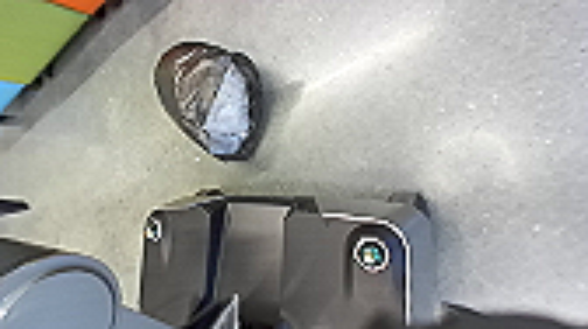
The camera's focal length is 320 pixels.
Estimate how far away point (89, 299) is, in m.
0.30
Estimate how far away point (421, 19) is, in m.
0.74
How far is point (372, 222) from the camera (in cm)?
52.0
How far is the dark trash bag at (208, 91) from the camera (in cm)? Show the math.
Actual size ~ 26.6 cm
Endpoints: (208, 47), (208, 152)
Apparent size = 152 - 47 = 105 px
Depth = focal length * actual size / apparent size = 320 * 26.6 / 105 = 81.1 cm
